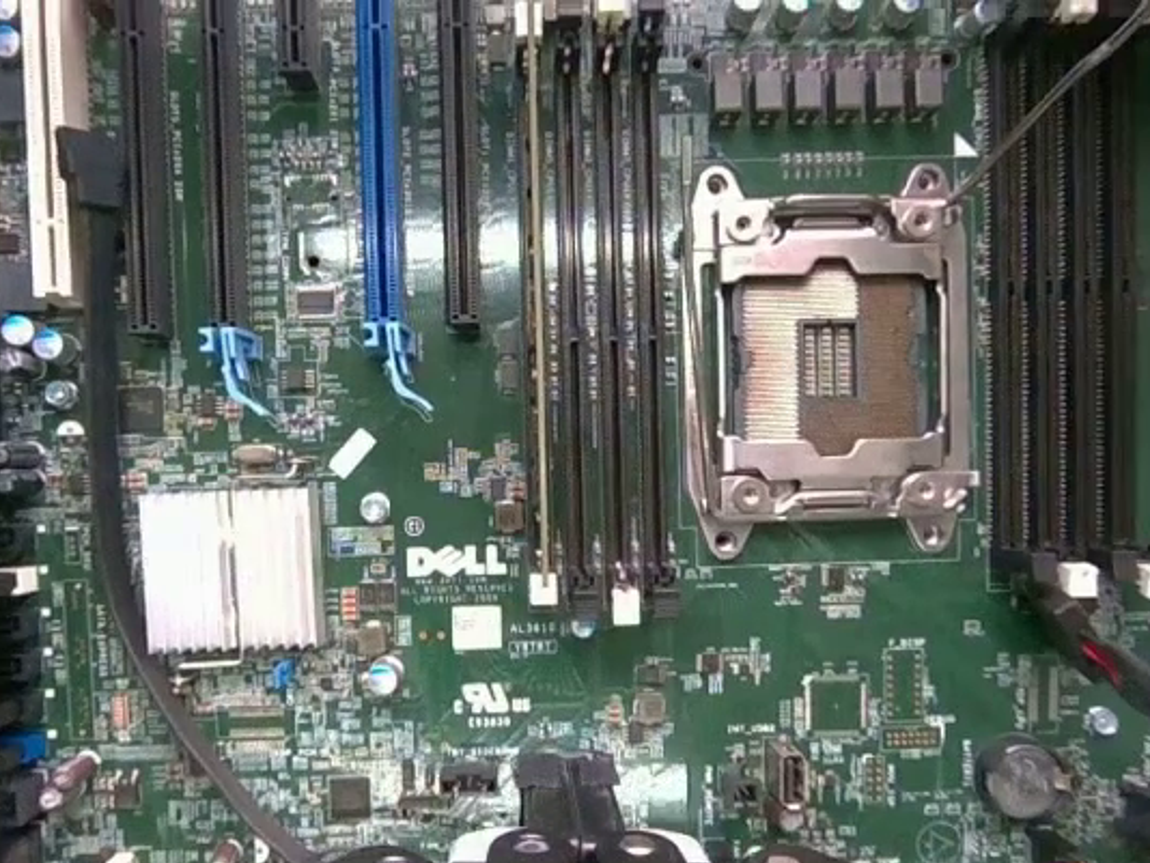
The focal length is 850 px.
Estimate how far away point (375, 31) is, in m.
0.213
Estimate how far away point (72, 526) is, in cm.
22.6
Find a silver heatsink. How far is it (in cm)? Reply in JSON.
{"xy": [231, 569], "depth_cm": 21.8}
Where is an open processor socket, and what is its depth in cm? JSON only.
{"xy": [828, 366], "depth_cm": 22.3}
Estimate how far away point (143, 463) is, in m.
0.225
